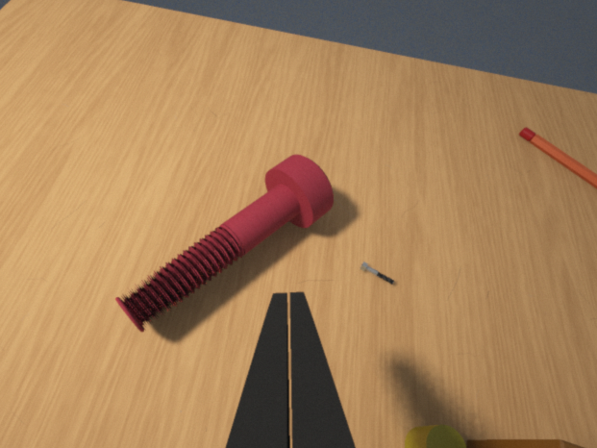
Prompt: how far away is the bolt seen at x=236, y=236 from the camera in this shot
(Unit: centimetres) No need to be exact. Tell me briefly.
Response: 17 centimetres or so.

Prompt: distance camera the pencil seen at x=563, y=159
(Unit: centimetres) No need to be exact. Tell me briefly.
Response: About 26 centimetres.

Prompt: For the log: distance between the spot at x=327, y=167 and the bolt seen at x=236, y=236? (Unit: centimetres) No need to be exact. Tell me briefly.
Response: 9 centimetres

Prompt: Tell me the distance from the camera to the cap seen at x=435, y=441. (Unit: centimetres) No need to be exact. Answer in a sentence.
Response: I'd say 14 centimetres.

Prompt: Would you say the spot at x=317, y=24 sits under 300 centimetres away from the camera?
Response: Yes

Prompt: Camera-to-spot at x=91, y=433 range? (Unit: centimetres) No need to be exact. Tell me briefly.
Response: Approximately 15 centimetres.

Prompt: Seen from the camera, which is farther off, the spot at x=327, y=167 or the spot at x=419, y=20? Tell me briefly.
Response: the spot at x=419, y=20

